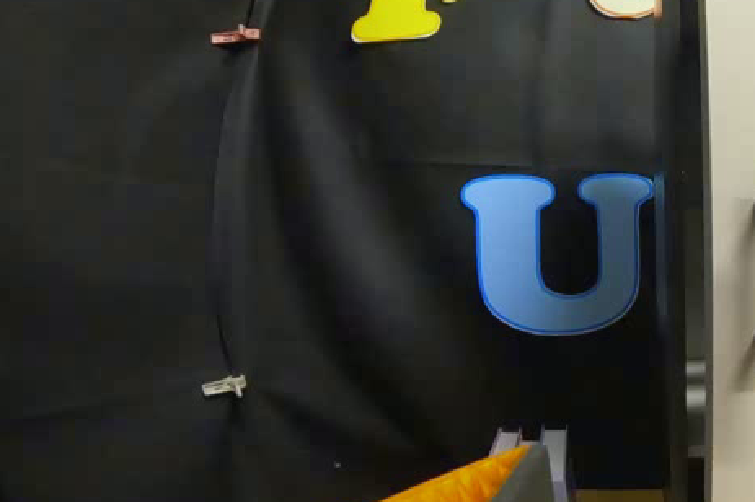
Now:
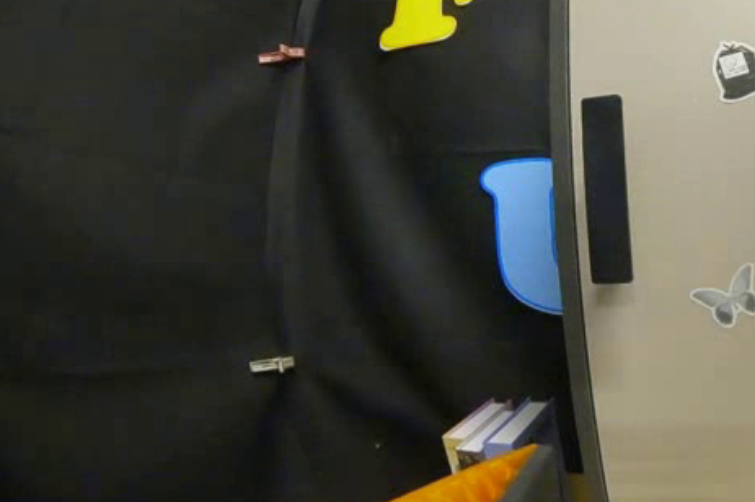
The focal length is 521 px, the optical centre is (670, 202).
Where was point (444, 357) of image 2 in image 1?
[413, 379]
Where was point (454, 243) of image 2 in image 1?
[424, 257]
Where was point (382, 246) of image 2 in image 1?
[346, 260]
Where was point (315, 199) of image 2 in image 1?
[267, 203]
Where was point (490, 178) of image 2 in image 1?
[471, 193]
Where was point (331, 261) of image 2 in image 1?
[285, 273]
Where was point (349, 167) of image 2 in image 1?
[309, 169]
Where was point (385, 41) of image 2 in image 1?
[358, 32]
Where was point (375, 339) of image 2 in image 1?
[337, 359]
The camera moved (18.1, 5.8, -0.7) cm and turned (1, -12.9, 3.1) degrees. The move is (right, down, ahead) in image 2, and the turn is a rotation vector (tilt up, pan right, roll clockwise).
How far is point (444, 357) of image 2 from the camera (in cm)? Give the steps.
In image 1: (413, 379)
Lens distortion: too large to triangulate
Depth by eye ≈ 86.6 cm
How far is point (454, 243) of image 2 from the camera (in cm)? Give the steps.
In image 1: (424, 257)
Lens distortion: too large to triangulate
Depth by eye ≈ 87.4 cm
